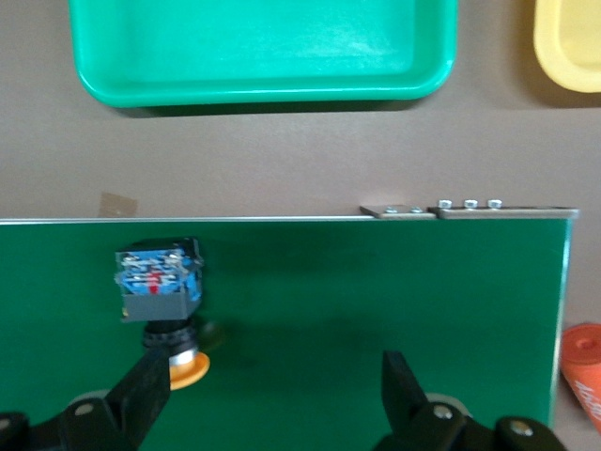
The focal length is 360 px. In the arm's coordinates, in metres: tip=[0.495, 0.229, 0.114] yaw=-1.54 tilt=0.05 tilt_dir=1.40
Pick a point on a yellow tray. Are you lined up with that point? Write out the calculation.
Yellow tray: pixel (566, 23)
Where the gripper would land: (288, 318)
Error right in the image ~ 0.191 m
Error up in the image ~ 0.186 m
Image right, in the arm's axes = (cos(yaw), sin(yaw)) = (cos(-1.54), sin(-1.54)) = (0.031, -1.000)
Image up, in the arm's axes = (-sin(yaw), cos(yaw)) = (1.000, 0.031)
Move = error right * image right + error up * image up = 0.191 * (0.031, -1.000) + 0.186 * (1.000, 0.031) = (0.192, -0.185) m
Target = tip + move = (0.495, 0.229) + (0.192, -0.185) = (0.687, 0.044) m
Distance to move = sqrt(0.192**2 + (-0.185)**2) = 0.267 m
Lined up (within 0.02 m)? 0.267 >= 0.02, so no
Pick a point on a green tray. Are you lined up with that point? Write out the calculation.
Green tray: pixel (145, 52)
Where the gripper would land: (288, 318)
Error right in the image ~ -0.106 m
Error up in the image ~ 0.178 m
Image right, in the arm's axes = (cos(yaw), sin(yaw)) = (cos(-1.54), sin(-1.54)) = (0.031, -1.000)
Image up, in the arm's axes = (-sin(yaw), cos(yaw)) = (1.000, 0.031)
Move = error right * image right + error up * image up = -0.106 * (0.031, -1.000) + 0.178 * (1.000, 0.031) = (0.175, 0.112) m
Target = tip + move = (0.495, 0.229) + (0.175, 0.112) = (0.670, 0.341) m
Distance to move = sqrt(0.175**2 + 0.112**2) = 0.208 m
Lined up (within 0.02 m)? 0.208 >= 0.02, so no
